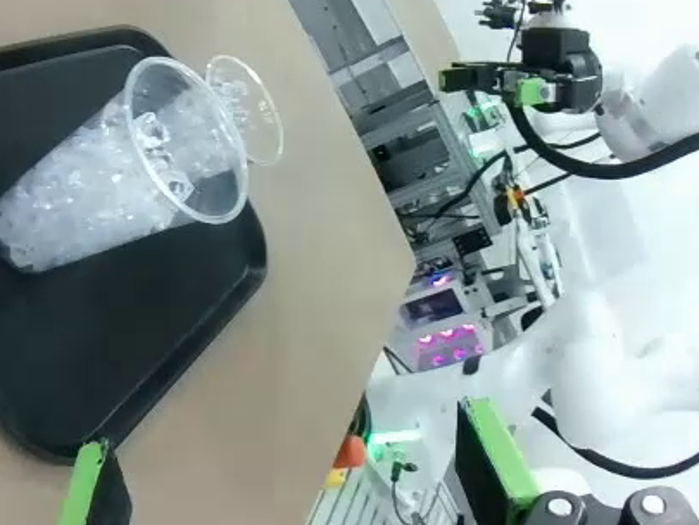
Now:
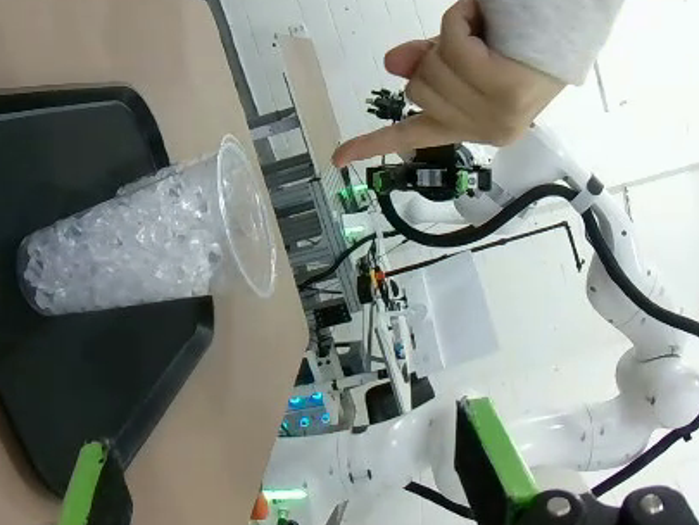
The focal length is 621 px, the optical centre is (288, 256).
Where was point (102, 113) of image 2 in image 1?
[99, 60]
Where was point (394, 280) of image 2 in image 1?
[536, 197]
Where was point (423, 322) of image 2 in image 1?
[567, 238]
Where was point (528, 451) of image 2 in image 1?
[655, 373]
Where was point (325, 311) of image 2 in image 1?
[464, 238]
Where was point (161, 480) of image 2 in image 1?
[199, 436]
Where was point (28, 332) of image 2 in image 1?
[8, 294]
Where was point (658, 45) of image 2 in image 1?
out of view
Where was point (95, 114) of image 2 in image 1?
[92, 63]
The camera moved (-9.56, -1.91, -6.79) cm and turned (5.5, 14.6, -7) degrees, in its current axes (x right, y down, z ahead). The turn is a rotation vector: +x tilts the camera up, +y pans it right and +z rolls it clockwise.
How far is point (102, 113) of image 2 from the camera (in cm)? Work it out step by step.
Same point in image 1: (99, 60)
Lens distortion: too large to triangulate
Estimated depth ≈ 51.8 cm
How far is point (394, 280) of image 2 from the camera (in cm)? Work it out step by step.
Same point in image 1: (536, 197)
Lens distortion: too large to triangulate
Estimated depth ≈ 309.6 cm
